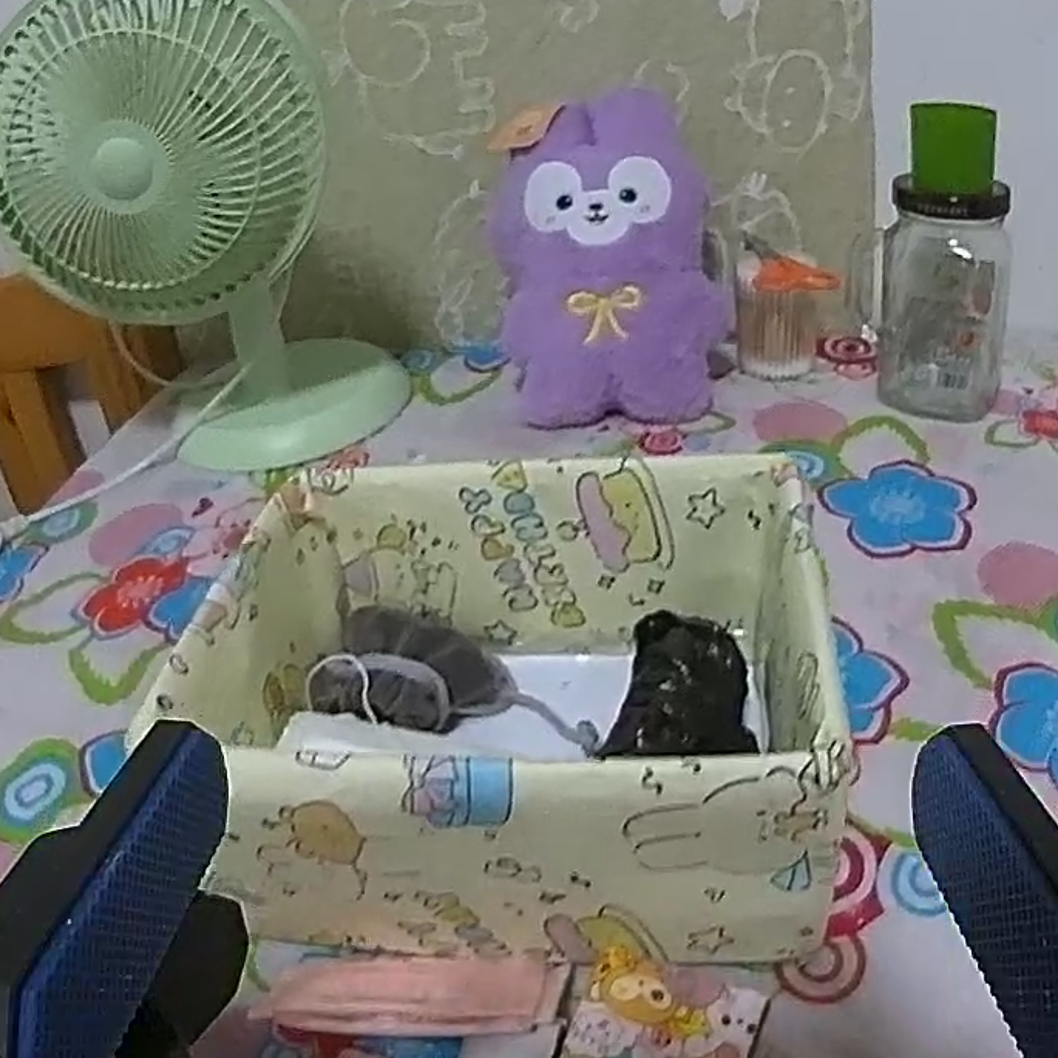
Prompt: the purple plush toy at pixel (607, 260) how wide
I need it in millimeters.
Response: 123 mm

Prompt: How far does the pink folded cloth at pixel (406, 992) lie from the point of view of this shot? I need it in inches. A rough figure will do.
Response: 10 in

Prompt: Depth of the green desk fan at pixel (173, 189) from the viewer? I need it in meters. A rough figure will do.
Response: 0.45 m

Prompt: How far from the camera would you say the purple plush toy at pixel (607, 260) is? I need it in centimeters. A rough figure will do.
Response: 55 cm

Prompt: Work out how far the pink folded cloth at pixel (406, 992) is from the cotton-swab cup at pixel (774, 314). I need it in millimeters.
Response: 467 mm

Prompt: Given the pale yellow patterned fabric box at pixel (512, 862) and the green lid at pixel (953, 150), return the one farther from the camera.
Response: the green lid

